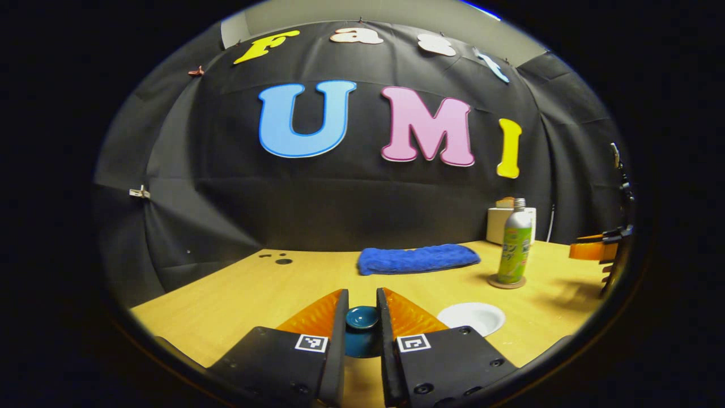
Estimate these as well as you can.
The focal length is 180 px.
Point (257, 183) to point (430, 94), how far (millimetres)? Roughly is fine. I get 732 mm.
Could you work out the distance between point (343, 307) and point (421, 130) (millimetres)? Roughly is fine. Close to 638 mm.
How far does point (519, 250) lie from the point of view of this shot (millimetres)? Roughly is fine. Point (519, 250) sits about 252 mm away.
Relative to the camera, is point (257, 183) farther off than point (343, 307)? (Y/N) Y
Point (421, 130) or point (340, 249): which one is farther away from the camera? My answer is point (340, 249).
